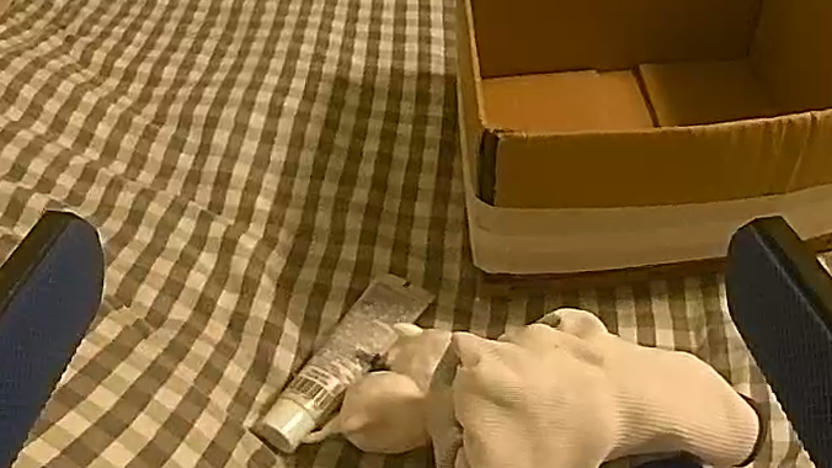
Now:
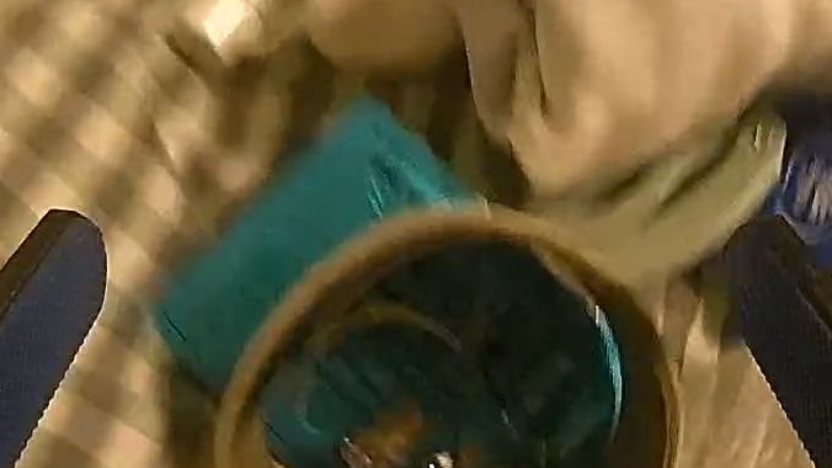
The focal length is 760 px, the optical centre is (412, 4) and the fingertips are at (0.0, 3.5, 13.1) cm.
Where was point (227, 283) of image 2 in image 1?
out of view
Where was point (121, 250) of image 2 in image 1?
out of view
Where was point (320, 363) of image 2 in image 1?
out of view
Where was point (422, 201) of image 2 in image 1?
out of view
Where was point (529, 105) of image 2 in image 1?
out of view
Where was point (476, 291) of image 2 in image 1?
out of view
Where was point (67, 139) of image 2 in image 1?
out of view
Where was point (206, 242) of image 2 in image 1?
out of view
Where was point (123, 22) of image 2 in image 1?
[229, 422]
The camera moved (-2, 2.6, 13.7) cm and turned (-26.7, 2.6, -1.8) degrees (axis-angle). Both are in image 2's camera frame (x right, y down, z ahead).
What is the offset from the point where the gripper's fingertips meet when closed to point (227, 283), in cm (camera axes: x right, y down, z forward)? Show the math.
In image 1: out of view, so can't triangulate
Depth ~ 14.5 cm
Right of the camera ~ -3.8 cm
Down from the camera ~ 5.7 cm
From the fingertips = (right, down, depth) - fingertips = (-3.8, 5.7, 14.5) - (0.0, 3.5, 13.1) = (-3.8, 2.2, 1.4) cm
Between the fingers? no
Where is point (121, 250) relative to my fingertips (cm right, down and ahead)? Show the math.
In image 1: out of view, so can't triangulate
Depth ~ 14.2 cm
Right of the camera ~ -6.0 cm
Down from the camera ~ 5.0 cm
From the fingertips = (right, down, depth) - fingertips = (-6.0, 5.0, 14.2) - (0.0, 3.5, 13.1) = (-6.0, 1.5, 1.1) cm
Between the fingers? no
